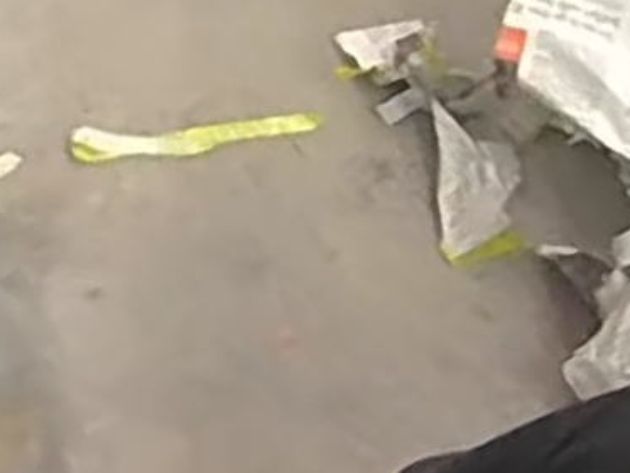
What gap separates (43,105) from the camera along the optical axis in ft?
3.726

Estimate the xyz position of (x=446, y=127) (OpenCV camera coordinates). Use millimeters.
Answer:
(108, -90, 1094)

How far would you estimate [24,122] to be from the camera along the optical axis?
113.1cm

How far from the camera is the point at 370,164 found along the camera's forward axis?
1.124 m

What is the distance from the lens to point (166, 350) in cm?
101.5

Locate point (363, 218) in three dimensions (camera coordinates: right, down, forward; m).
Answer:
(0.040, -0.015, 1.088)

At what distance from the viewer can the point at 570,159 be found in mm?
1094

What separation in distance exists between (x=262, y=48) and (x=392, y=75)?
0.477 ft

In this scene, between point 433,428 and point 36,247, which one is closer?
point 433,428

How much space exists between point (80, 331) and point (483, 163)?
349 mm

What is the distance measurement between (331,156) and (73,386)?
0.974ft

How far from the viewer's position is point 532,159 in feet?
3.647

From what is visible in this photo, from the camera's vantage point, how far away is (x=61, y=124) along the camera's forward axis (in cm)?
112.9

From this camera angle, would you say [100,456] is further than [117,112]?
No

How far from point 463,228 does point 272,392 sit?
210mm

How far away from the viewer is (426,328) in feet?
3.357

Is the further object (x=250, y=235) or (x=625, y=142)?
(x=250, y=235)

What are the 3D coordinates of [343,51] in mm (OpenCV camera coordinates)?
(25, -165, 1177)

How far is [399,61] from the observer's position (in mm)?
1088

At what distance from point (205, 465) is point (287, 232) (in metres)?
0.205

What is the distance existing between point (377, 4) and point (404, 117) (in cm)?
12.2
